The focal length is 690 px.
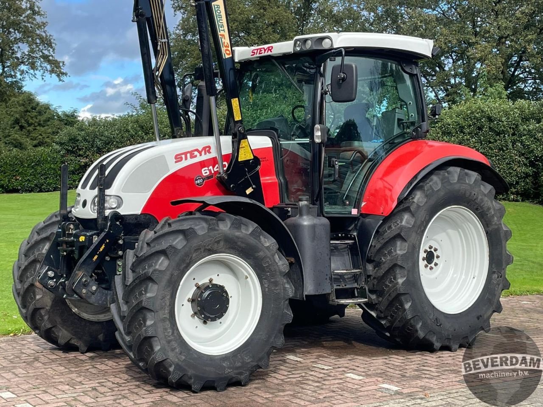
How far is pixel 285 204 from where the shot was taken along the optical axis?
636 centimetres

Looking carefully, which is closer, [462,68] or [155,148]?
[155,148]

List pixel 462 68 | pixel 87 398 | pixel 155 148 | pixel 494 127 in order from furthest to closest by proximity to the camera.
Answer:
pixel 462 68
pixel 494 127
pixel 155 148
pixel 87 398

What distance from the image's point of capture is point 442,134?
22.3 metres

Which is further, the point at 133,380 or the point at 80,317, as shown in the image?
the point at 80,317

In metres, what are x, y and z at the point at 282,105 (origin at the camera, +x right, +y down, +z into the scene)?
(0.10, -0.93, 6.54)

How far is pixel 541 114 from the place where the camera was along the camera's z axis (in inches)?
836

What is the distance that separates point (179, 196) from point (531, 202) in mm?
18406

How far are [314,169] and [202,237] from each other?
1585mm

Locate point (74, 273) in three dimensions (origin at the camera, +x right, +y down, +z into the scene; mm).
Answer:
(-1504, 534, 5273)

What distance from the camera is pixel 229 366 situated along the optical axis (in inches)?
204

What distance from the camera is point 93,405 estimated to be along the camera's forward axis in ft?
15.6

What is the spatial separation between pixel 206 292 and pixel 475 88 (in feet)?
109

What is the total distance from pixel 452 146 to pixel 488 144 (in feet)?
51.3

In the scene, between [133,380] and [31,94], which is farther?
[31,94]

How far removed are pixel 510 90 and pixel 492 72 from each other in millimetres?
5758

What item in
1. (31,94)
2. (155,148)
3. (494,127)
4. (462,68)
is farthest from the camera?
(31,94)

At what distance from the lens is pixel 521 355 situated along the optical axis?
20.4 feet

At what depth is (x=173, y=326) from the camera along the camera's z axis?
5.02 m

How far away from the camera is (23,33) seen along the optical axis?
164ft

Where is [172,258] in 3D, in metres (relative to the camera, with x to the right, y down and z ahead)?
(-0.72, 0.40, 4.98)

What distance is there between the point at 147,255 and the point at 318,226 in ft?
5.41

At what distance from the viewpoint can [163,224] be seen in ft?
16.9
